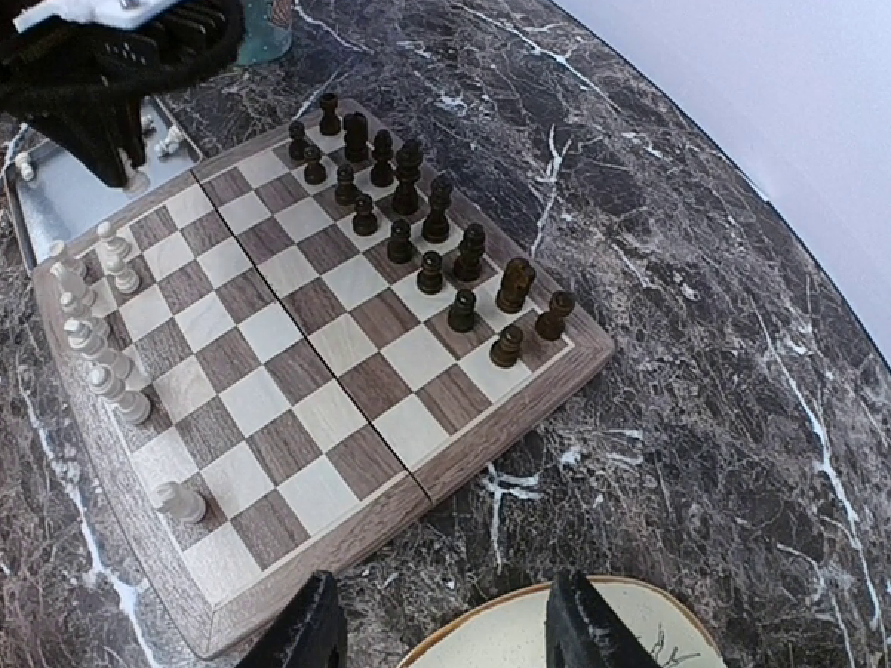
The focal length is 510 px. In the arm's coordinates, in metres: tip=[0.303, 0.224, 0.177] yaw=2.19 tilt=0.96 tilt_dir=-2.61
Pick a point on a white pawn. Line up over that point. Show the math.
White pawn: at (107, 384)
Going straight down, the gripper lands at: (408, 595)
Offset right in the picture ~ -0.150 m
Offset up in the picture ~ 0.080 m
Picture right, in the arm's axes = (cos(yaw), sin(yaw)) = (cos(2.19), sin(2.19)) = (-0.580, 0.814)
Picture up, in the arm's axes = (-sin(yaw), cos(yaw)) = (-0.814, -0.580)
Move = offset right * picture right + offset up * picture up = -0.150 * (-0.580, 0.814) + 0.080 * (-0.814, -0.580) = (0.022, -0.168) m
New position = tip + move = (0.303, 0.224) + (0.022, -0.168) = (0.325, 0.056) m
Length of the move = sqrt(0.022**2 + (-0.168)**2) = 0.169 m
Lined up already (within 0.02 m)? 0.169 >= 0.02, so no
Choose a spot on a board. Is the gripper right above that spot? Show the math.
Board: at (325, 409)
Going straight down, the gripper lands at: (408, 595)
Offset right in the picture ~ -0.046 m
Offset up in the picture ~ 0.092 m
Picture right, in the arm's axes = (cos(yaw), sin(yaw)) = (cos(2.19), sin(2.19)) = (-0.580, 0.814)
Picture up, in the arm's axes = (-sin(yaw), cos(yaw)) = (-0.814, -0.580)
Move = offset right * picture right + offset up * picture up = -0.046 * (-0.580, 0.814) + 0.092 * (-0.814, -0.580) = (-0.048, -0.091) m
New position = tip + move = (0.303, 0.224) + (-0.048, -0.091) = (0.255, 0.133) m
Length of the move = sqrt((-0.048)**2 + (-0.091)**2) = 0.103 m
Lined up (within 0.02 m)? 0.103 >= 0.02, so no
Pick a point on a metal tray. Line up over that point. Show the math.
Metal tray: at (64, 202)
Going straight down, the gripper lands at: (408, 595)
Offset right in the picture ~ -0.305 m
Offset up in the picture ~ 0.264 m
Picture right, in the arm's axes = (cos(yaw), sin(yaw)) = (cos(2.19), sin(2.19)) = (-0.580, 0.814)
Picture up, in the arm's axes = (-sin(yaw), cos(yaw)) = (-0.814, -0.580)
Move = offset right * picture right + offset up * picture up = -0.305 * (-0.580, 0.814) + 0.264 * (-0.814, -0.580) = (-0.038, -0.401) m
New position = tip + move = (0.303, 0.224) + (-0.038, -0.401) = (0.265, -0.177) m
Length of the move = sqrt((-0.038)**2 + (-0.401)**2) = 0.403 m
Lined up already (within 0.02 m)? 0.403 >= 0.02, so no
